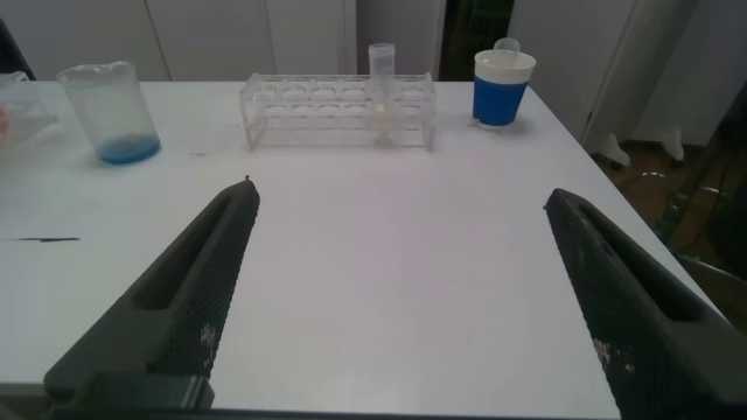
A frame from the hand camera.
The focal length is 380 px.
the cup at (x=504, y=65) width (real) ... 6.5 centimeters
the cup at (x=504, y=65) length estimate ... 11.4 centimeters
